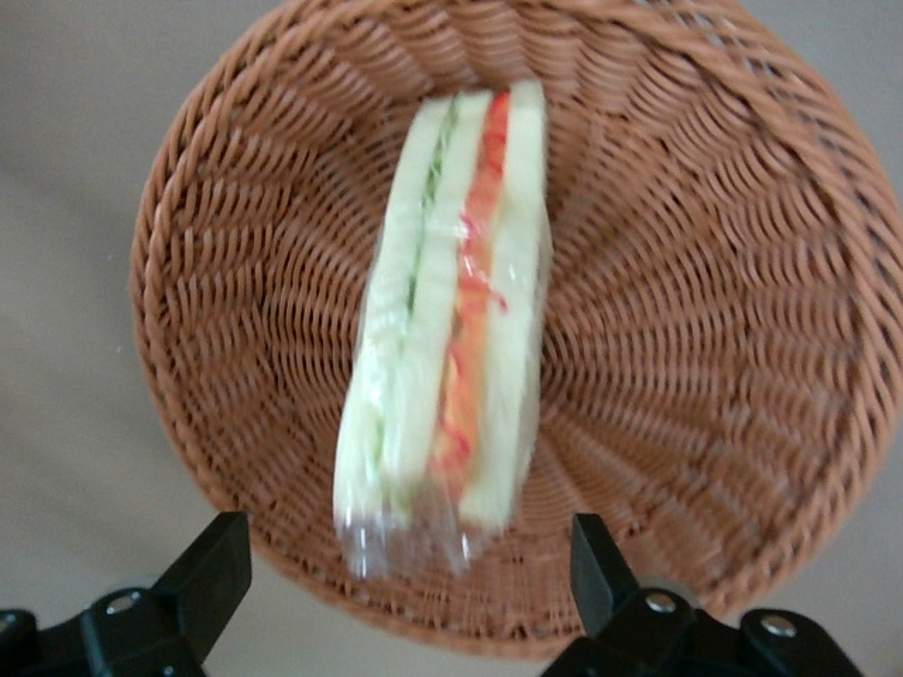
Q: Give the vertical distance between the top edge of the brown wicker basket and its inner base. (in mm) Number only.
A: 45
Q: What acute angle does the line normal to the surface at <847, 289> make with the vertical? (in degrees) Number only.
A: 65
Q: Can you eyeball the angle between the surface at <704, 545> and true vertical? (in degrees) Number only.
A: 27
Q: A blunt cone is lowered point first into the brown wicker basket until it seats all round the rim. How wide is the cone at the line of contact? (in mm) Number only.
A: 276
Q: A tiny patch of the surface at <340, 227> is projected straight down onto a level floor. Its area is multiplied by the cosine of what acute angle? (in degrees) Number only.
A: 8
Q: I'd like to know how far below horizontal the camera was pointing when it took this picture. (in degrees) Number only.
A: 66
